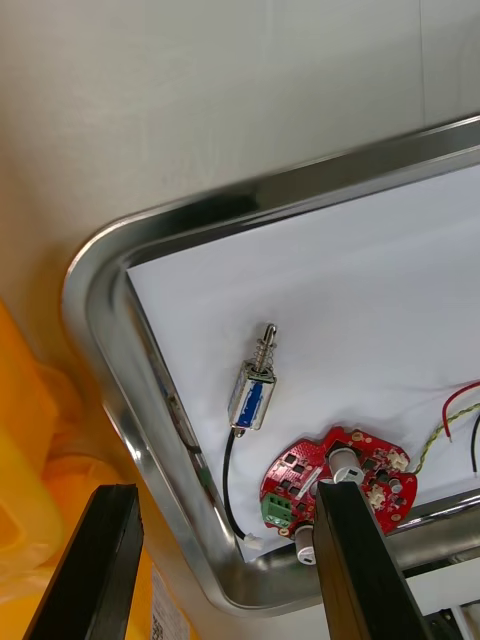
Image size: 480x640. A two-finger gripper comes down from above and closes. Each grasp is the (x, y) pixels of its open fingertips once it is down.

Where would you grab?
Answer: [[219, 364], [291, 378]]

